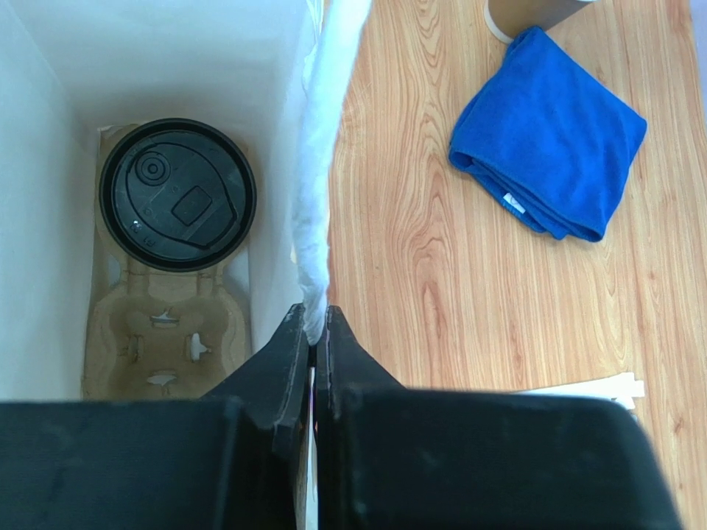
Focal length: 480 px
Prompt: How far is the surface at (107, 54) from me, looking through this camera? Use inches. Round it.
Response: 9

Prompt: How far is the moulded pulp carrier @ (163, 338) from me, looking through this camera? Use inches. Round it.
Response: 13

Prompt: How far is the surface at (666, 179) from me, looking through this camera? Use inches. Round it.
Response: 21

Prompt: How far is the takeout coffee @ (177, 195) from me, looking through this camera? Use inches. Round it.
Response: 11

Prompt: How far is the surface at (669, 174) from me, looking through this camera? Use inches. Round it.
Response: 21

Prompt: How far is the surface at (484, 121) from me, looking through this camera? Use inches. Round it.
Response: 17

